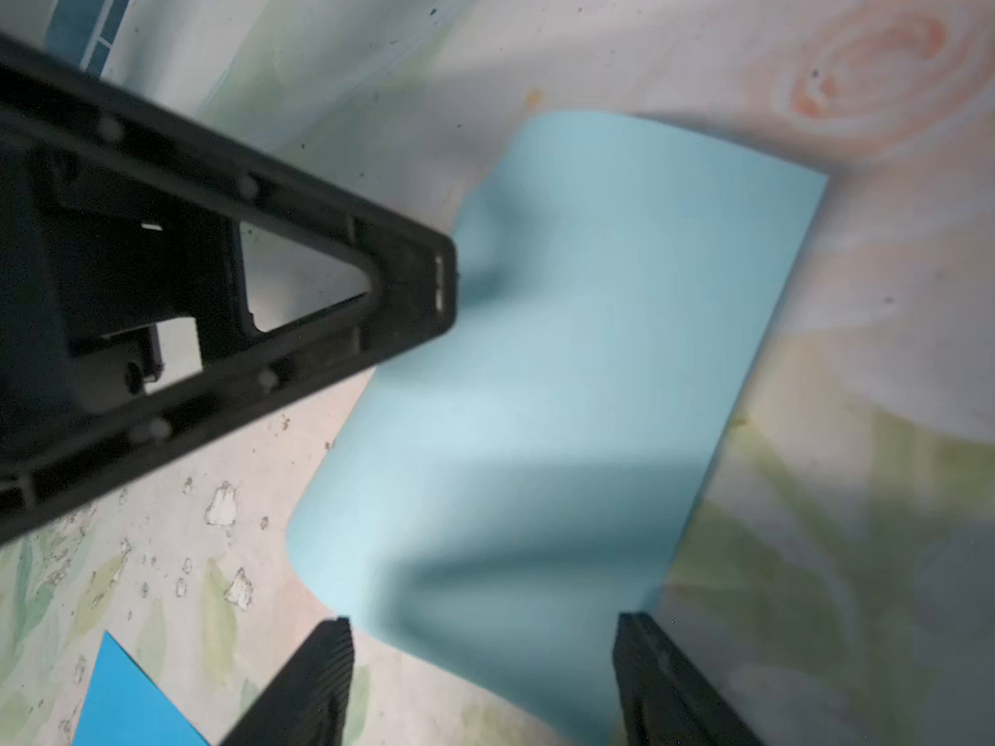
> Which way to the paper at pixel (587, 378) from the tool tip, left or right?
right
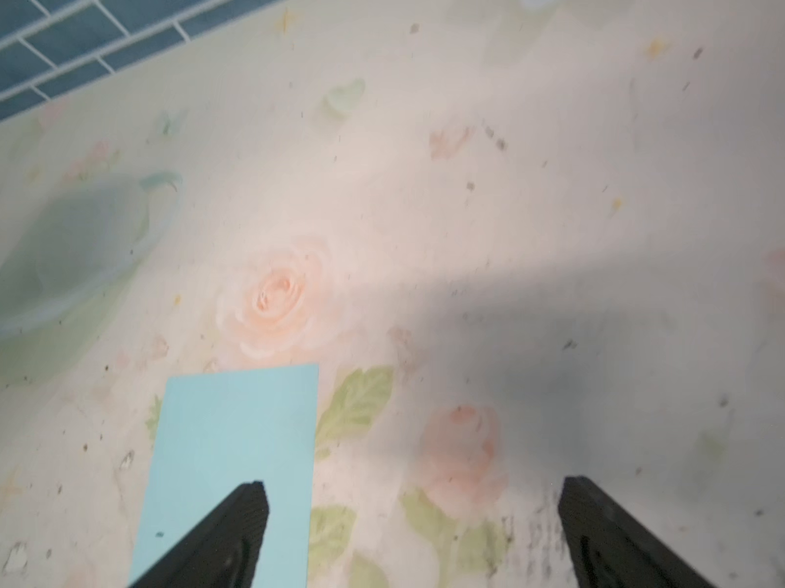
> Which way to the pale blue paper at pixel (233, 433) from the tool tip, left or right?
left
